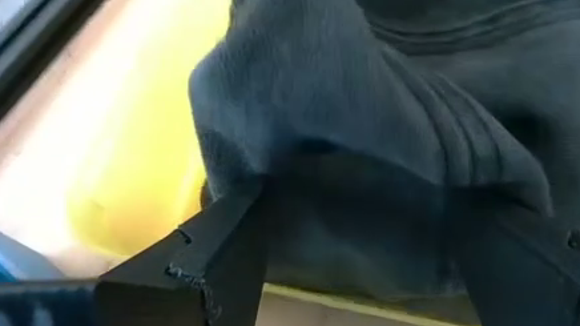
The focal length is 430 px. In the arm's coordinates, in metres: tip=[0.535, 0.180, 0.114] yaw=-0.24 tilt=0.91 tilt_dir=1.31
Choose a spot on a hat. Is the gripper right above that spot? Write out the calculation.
Hat: at (335, 77)
Where the gripper would land: (365, 196)
Gap right in the picture ≈ -0.009 m
Gap up in the picture ≈ 0.010 m
Picture right, in the arm's axes = (cos(yaw), sin(yaw)) = (cos(-0.24), sin(-0.24)) = (0.971, -0.238)
Picture up, in the arm's axes = (-sin(yaw), cos(yaw)) = (0.238, 0.971)
Move = gap right × picture right + gap up × picture up = -0.009 × (0.971, -0.238) + 0.010 × (0.238, 0.971) = (-0.006, 0.012) m
Target = tip + move = (0.535, 0.180) + (-0.006, 0.012) = (0.529, 0.192) m
Distance to move = √((-0.006)² + 0.012²) = 0.013 m
Lined up (within 0.02 m)? 0.013 < 0.02, so yes
